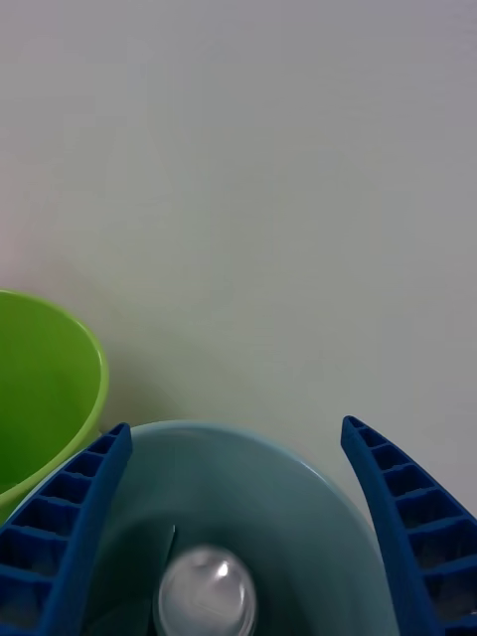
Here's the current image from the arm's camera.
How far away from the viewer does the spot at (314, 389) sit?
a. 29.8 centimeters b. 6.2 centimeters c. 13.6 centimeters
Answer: a
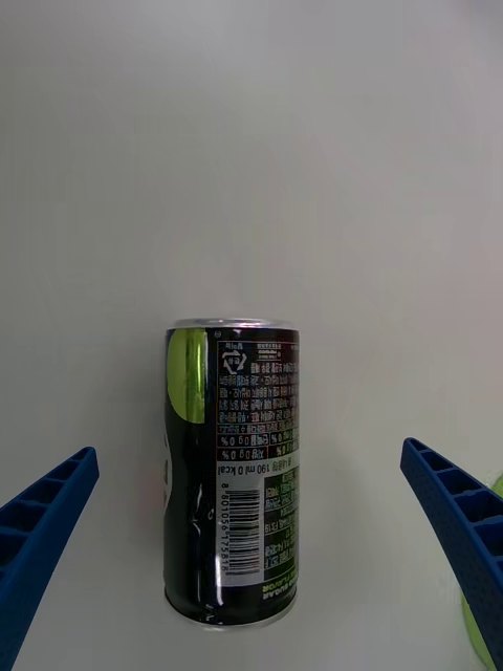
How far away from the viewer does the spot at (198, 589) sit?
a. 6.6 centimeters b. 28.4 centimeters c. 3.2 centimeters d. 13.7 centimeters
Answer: d
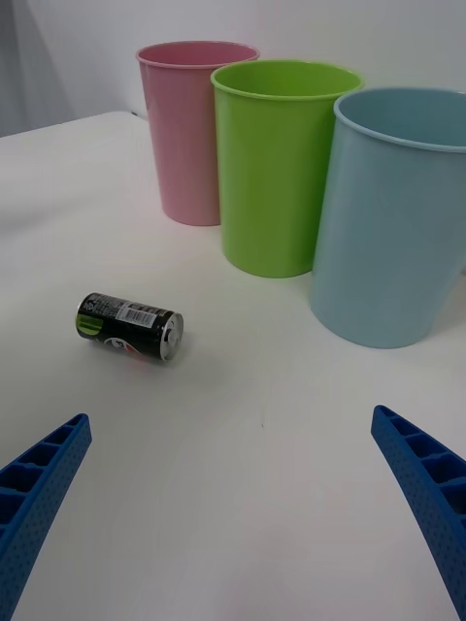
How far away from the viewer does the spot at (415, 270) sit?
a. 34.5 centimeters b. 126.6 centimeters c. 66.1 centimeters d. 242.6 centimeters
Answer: a
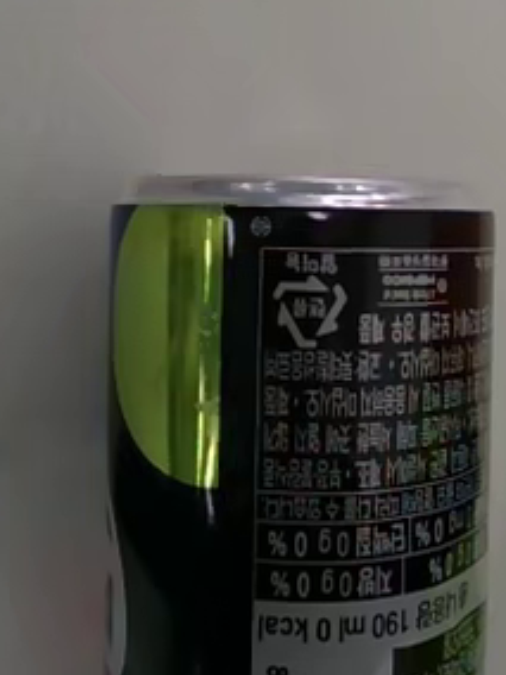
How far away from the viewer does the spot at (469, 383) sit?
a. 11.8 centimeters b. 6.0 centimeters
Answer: a
